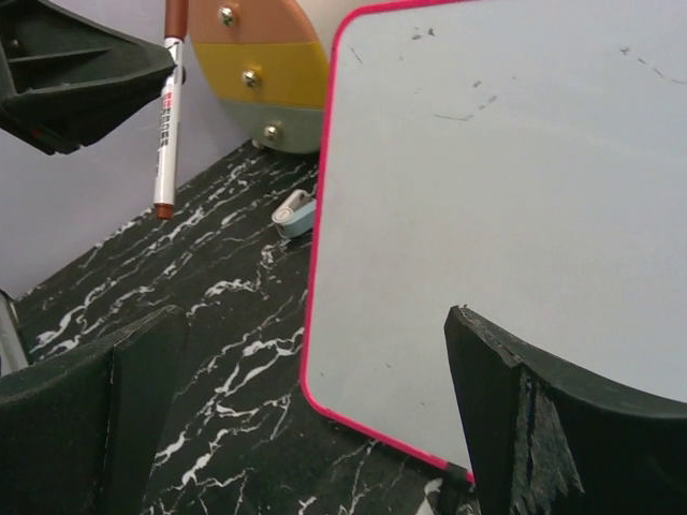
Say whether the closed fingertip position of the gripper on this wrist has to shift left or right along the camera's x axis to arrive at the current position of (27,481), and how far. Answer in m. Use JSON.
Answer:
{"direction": "left", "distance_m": 0.039}

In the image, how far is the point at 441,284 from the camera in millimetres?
296

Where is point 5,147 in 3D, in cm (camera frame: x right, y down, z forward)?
(-43.3, -14.1, 58.6)

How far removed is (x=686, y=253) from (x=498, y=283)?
92 mm

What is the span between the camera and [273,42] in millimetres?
520

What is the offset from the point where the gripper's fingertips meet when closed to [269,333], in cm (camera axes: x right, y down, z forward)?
(-6.3, 5.6, 30.9)

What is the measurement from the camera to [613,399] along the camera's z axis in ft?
0.23

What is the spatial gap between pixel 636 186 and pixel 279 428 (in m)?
0.31

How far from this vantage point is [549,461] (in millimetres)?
81

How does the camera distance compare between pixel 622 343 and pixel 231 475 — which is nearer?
pixel 622 343

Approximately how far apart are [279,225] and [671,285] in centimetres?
39.4

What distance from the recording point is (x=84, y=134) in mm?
266

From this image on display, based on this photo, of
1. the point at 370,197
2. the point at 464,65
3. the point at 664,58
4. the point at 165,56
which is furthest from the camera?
the point at 370,197

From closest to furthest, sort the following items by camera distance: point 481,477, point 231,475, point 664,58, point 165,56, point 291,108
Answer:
point 481,477, point 664,58, point 165,56, point 231,475, point 291,108

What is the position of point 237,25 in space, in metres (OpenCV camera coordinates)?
(-0.122, -0.267, 0.533)

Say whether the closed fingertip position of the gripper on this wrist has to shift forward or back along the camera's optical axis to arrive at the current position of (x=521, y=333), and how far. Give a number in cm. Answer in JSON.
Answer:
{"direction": "forward", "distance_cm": 12.2}

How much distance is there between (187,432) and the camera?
1.325 feet

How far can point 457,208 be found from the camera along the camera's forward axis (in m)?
0.29

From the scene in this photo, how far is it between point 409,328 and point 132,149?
1.845ft

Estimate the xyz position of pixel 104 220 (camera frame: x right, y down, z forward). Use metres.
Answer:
(-0.365, -0.056, 0.703)

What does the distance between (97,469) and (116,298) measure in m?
0.52

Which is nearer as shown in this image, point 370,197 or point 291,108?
point 370,197

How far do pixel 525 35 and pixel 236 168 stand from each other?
1.685 feet

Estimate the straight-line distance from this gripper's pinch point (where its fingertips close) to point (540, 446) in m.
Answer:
0.08

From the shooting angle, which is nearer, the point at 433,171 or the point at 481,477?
the point at 481,477

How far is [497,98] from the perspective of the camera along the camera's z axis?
26.9 cm

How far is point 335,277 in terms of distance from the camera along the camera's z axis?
0.34 m
